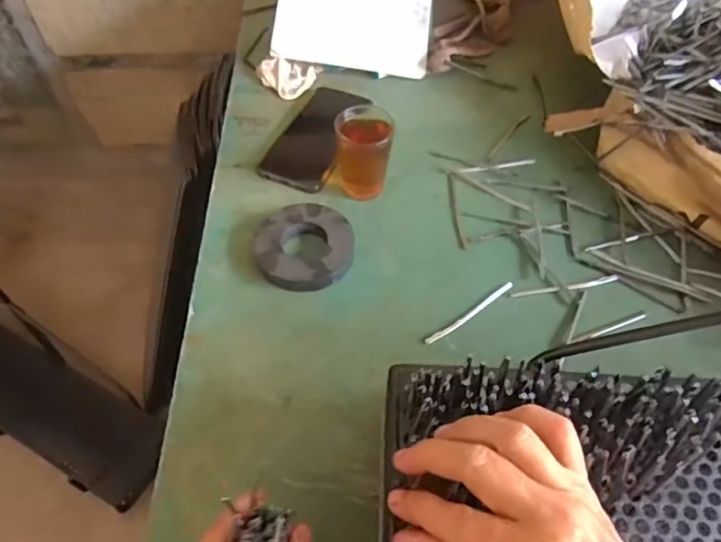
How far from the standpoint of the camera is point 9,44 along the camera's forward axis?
3.893ft

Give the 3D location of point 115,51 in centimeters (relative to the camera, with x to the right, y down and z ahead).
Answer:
(-51.1, -45.5, 118.6)

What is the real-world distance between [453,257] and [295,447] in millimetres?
236

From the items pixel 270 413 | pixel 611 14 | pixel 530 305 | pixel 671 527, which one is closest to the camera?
pixel 671 527

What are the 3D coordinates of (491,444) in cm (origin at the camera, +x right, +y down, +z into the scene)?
(6.3, 8.4, 27.7)

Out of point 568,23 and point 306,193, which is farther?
point 568,23

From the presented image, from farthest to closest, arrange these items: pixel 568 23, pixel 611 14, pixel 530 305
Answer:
pixel 611 14
pixel 568 23
pixel 530 305

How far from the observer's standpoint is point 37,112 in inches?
51.60

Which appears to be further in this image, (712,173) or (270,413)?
(712,173)

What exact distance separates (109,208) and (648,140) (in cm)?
129.2

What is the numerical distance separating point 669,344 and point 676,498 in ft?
0.679

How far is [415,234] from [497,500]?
1.143 ft

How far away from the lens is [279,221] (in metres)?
0.565

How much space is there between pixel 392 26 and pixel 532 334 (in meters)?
0.462

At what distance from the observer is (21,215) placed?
1418 mm

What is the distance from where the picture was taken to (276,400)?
465 mm

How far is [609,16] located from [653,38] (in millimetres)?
165

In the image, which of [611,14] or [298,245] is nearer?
[298,245]

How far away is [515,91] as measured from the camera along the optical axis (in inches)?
28.11

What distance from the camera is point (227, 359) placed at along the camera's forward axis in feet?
1.569

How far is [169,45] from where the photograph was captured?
118.7 cm

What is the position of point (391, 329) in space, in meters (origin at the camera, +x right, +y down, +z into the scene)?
(0.027, 0.052, 0.508)

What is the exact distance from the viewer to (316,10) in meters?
0.745
